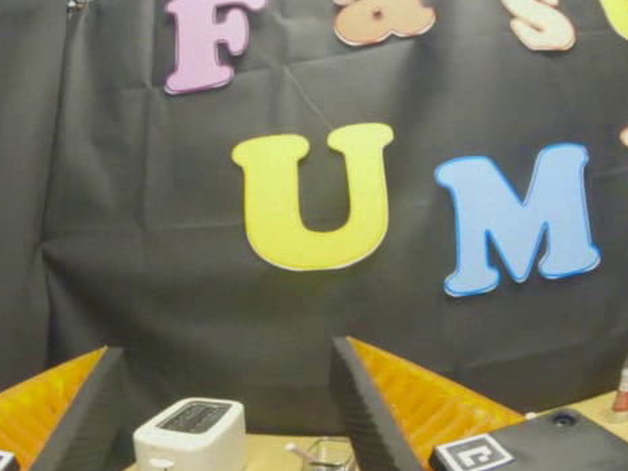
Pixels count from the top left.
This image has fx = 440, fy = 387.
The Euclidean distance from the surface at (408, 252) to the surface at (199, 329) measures 48.0 centimetres.
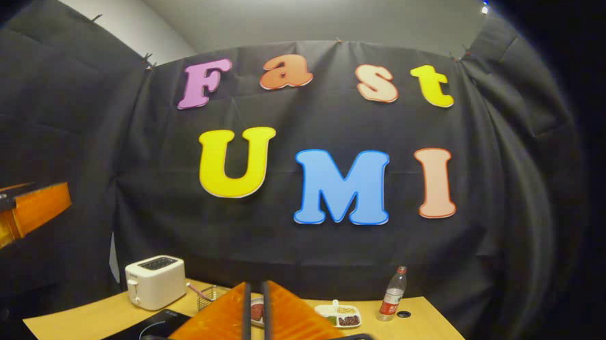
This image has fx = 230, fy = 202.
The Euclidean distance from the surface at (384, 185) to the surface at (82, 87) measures 160.9 centimetres.
